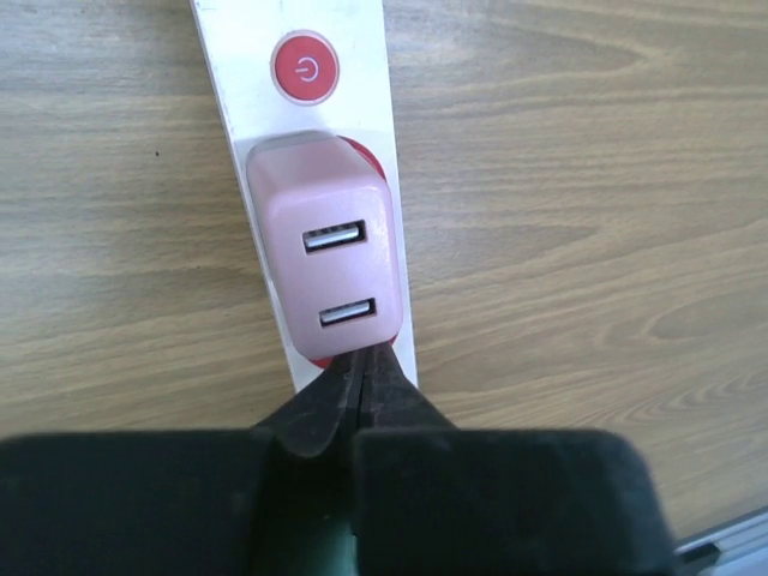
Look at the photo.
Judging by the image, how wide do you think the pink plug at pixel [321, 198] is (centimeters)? 2.8 centimeters.
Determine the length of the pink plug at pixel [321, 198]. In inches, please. 2.2 inches.
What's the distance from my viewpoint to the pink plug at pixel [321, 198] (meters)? 0.096 meters.
